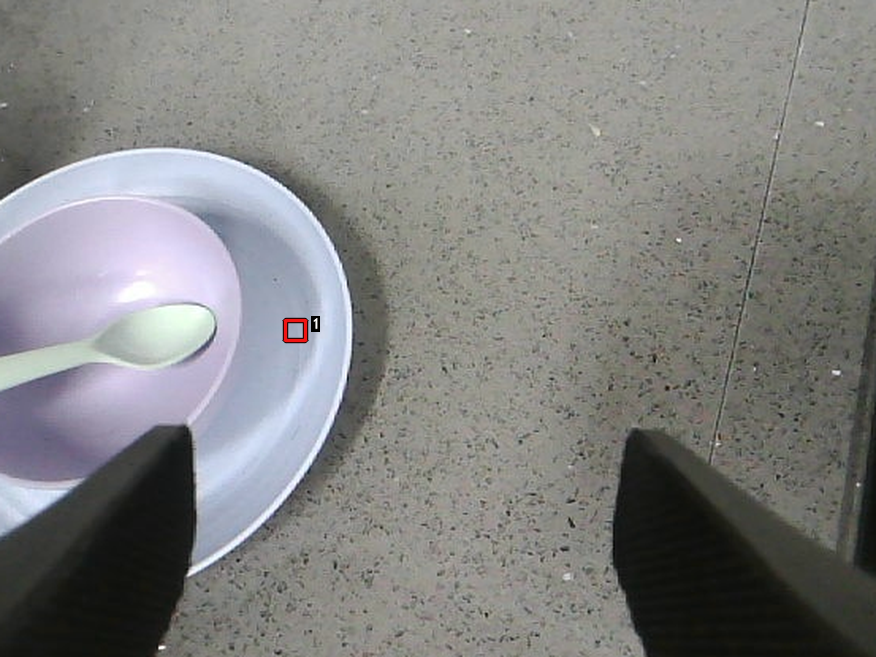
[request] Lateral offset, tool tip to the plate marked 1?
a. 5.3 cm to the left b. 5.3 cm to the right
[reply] a
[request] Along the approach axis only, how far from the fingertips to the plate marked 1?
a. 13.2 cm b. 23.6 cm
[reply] b
